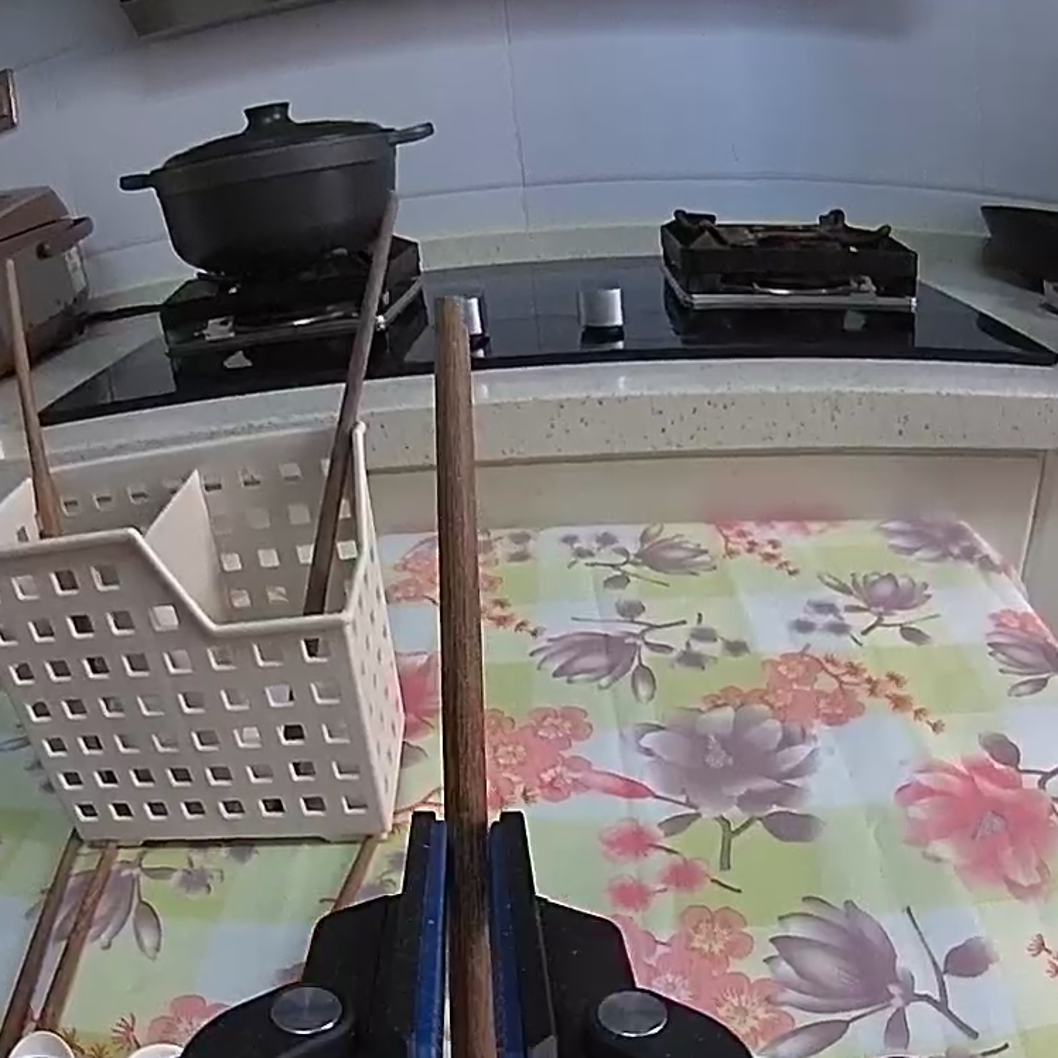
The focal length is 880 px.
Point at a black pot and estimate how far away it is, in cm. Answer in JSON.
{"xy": [280, 195], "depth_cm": 66.7}
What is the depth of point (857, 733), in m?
0.364
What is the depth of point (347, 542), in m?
0.347
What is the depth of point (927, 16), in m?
0.772
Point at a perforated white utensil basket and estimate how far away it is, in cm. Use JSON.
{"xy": [170, 719], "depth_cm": 31.2}
